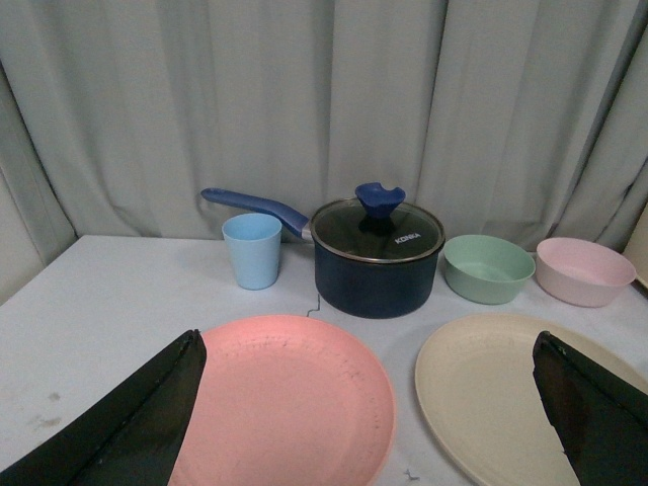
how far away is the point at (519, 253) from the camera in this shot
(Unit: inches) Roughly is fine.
22 inches.

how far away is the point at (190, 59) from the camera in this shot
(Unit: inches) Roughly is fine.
19 inches.

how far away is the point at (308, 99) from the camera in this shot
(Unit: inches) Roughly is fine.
20 inches.

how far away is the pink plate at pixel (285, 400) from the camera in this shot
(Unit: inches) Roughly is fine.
15 inches.

